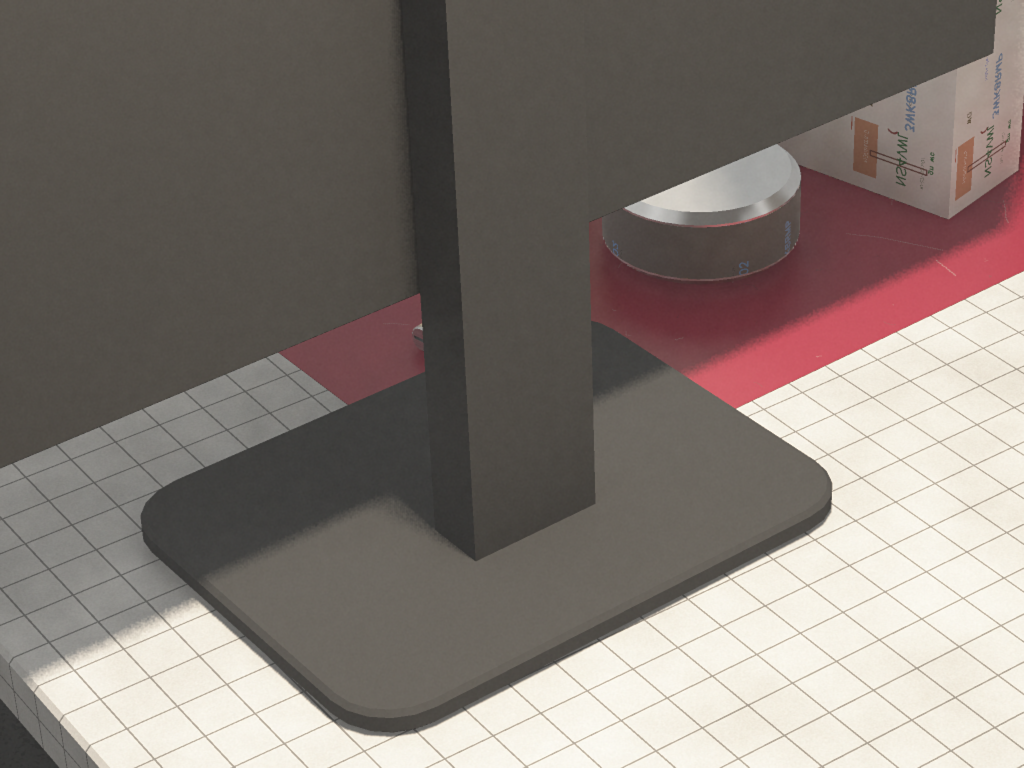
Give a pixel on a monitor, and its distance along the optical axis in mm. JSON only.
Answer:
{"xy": [373, 195], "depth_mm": 936}

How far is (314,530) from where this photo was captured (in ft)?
3.361

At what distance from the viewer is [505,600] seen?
0.985m

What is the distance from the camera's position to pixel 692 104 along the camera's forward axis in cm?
101.1

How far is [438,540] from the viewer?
101.6cm

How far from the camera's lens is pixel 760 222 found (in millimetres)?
1164

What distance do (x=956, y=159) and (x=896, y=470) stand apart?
7.70 inches

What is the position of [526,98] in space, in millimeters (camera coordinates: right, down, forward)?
(5, -94, 923)

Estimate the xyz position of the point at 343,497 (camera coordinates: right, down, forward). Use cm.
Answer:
(-6.3, 4.2, 104.1)

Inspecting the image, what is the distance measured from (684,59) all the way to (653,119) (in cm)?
2.4

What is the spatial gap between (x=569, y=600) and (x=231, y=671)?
0.121 meters

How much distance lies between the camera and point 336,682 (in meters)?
0.951

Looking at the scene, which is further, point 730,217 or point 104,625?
point 730,217

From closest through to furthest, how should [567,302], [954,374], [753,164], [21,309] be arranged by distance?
[21,309], [567,302], [954,374], [753,164]

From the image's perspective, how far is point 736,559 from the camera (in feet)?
3.306

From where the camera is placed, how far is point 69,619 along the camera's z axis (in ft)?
3.288

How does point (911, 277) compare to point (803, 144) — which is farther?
point (803, 144)
